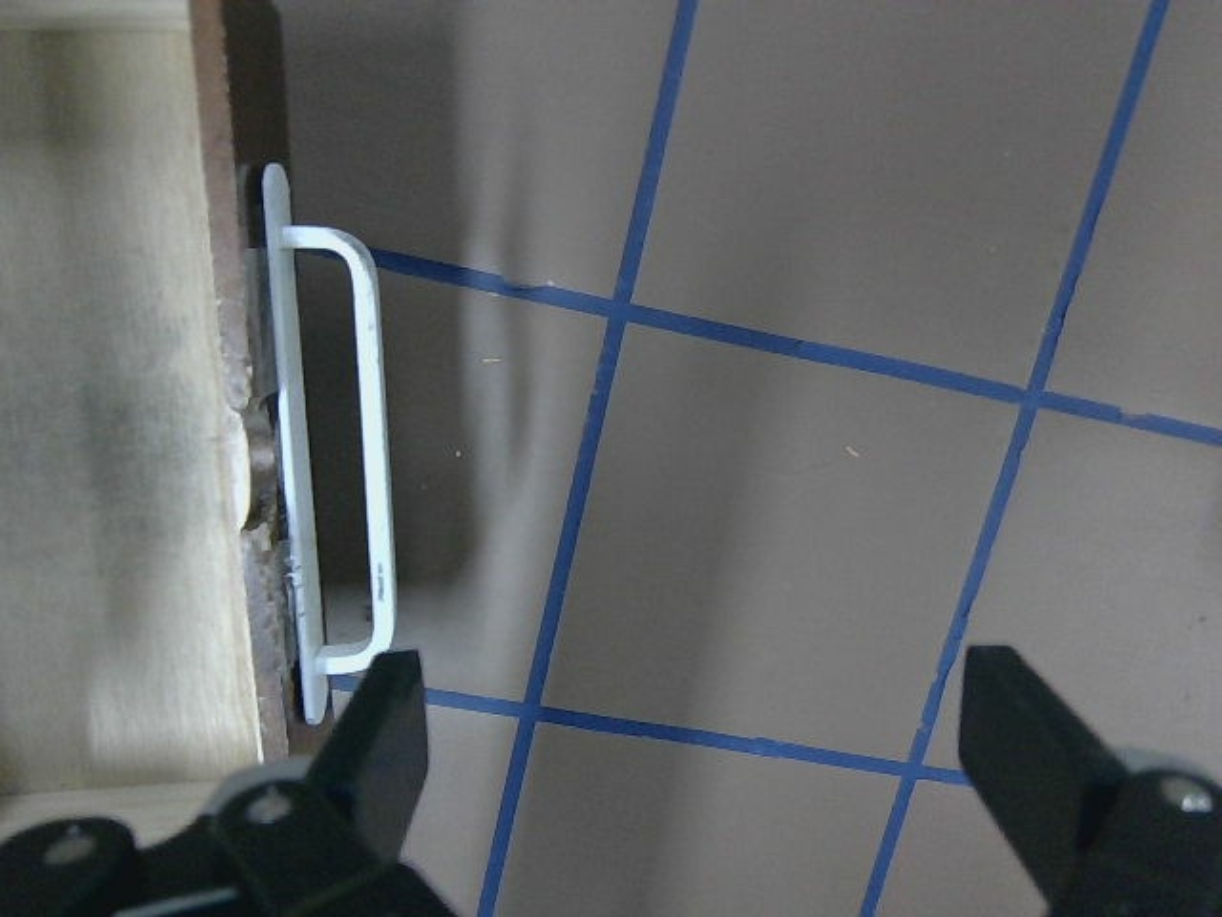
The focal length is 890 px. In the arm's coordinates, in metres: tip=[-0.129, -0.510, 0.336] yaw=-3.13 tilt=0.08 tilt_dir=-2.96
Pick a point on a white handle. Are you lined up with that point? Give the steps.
White handle: pixel (325, 660)
Where the gripper would land: (612, 410)
Gap right in the image ≈ -0.116 m
Gap up in the image ≈ -0.069 m
Image right, in the arm's axes = (cos(yaw), sin(yaw)) = (cos(-3.13), sin(-3.13)) = (-1.000, -0.012)
Image up, in the arm's axes = (-sin(yaw), cos(yaw)) = (0.012, -1.000)
Move = gap right × image right + gap up × image up = -0.116 × (-1.000, -0.012) + (-0.069) × (0.012, -1.000) = (0.115, 0.070) m
Target = tip + move = (-0.129, -0.510) + (0.115, 0.070) = (-0.014, -0.440) m
Distance to move = √(0.115² + 0.070²) = 0.135 m
Lined up (within 0.02 m)? 0.135 ≥ 0.02, so no
